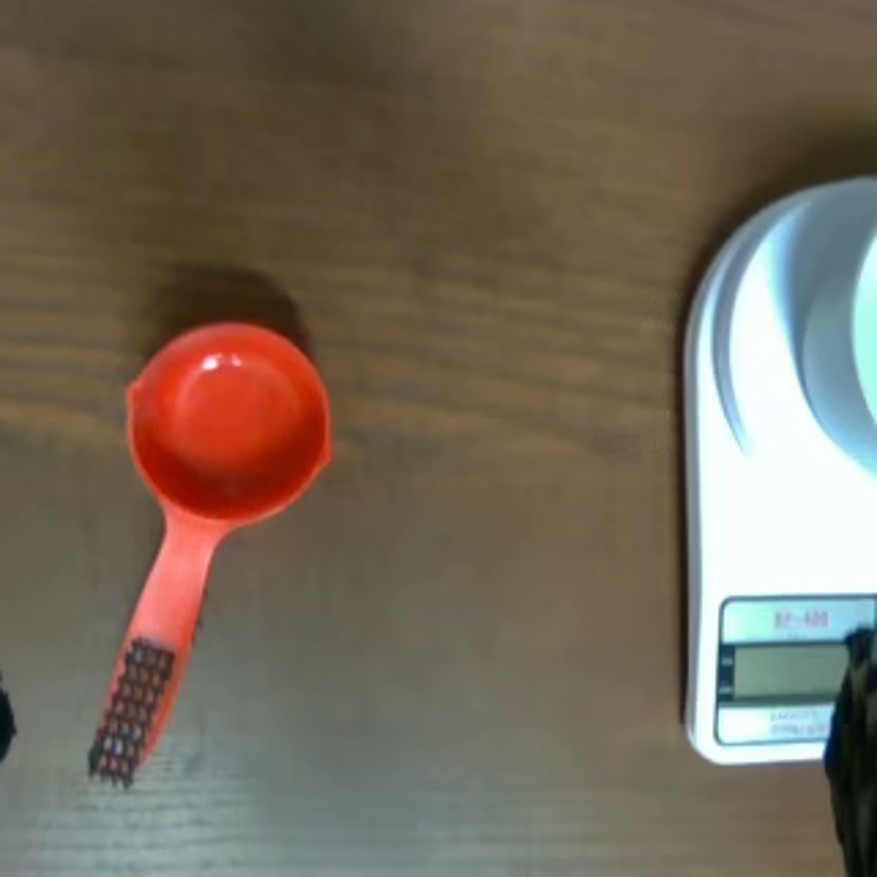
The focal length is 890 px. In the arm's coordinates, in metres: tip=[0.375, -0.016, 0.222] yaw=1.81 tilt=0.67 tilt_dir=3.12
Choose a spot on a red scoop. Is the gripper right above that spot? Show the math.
Red scoop: at (228, 397)
Spot straight below the gripper: (290, 598)
Error right in the image ≈ -0.025 m
Error up in the image ≈ 0.068 m
Image right, in the arm's axes = (cos(yaw), sin(yaw)) = (cos(1.81), sin(1.81)) = (-0.237, 0.972)
Image up, in the arm's axes = (-sin(yaw), cos(yaw)) = (-0.972, -0.237)
Move = error right × image right + error up × image up = -0.025 × (-0.237, 0.972) + 0.068 × (-0.972, -0.237) = (-0.060, -0.040) m
Goal = tip + move = (0.375, -0.016) + (-0.060, -0.040) = (0.315, -0.056) m
Length of the move = √((-0.060)² + (-0.040)²) = 0.072 m
Lined up (within 0.02 m)? 0.072 ≥ 0.02, so no
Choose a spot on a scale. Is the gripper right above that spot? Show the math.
Scale: at (834, 553)
Spot straight below the gripper: (290, 598)
Error right in the image ≈ 0.200 m
Error up in the image ≈ 0.017 m
Image right, in the arm's axes = (cos(yaw), sin(yaw)) = (cos(1.81), sin(1.81)) = (-0.237, 0.972)
Image up, in the arm's axes = (-sin(yaw), cos(yaw)) = (-0.972, -0.237)
Move = error right × image right + error up × image up = 0.200 × (-0.237, 0.972) + 0.017 × (-0.972, -0.237) = (-0.064, 0.190) m
Goal = tip + move = (0.375, -0.016) + (-0.064, 0.190) = (0.311, 0.174) m
Length of the move = √((-0.064)² + 0.190²) = 0.200 m
Lined up (within 0.02 m)? 0.200 ≥ 0.02, so no
